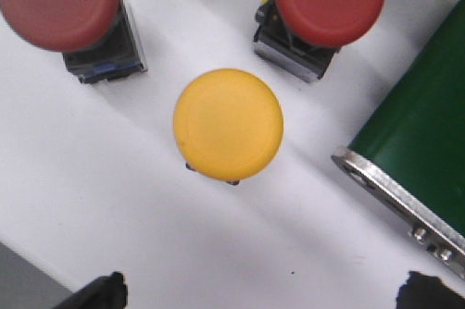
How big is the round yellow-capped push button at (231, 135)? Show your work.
True span ≈ 3.8 cm
Edge pixels: (210, 71), (246, 177)
Span in the image = √((246 - 210)² + (177 - 71)²) = 112 px
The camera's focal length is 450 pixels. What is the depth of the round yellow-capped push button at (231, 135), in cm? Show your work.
Depth = focal length · true span / span in the image = 450 · 3.8 / 112 = 15.3 cm
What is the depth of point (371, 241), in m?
0.242
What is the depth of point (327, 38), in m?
0.157
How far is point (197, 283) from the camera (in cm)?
23.4
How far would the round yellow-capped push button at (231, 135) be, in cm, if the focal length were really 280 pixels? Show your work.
Depth = focal length · true span / span in the image = 280 · 3.8 / 112 = 9.5 cm
